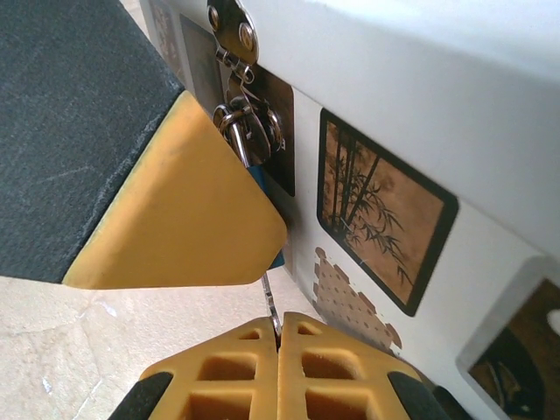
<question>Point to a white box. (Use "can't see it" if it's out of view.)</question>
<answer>(455,96)</answer>
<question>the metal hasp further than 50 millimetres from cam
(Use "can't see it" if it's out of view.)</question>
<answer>yep</answer>
